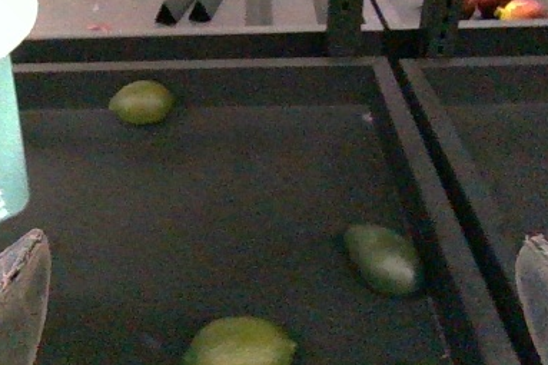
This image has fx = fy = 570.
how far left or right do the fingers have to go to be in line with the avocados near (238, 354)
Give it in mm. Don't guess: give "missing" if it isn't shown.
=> My estimate is 7 mm to the left.
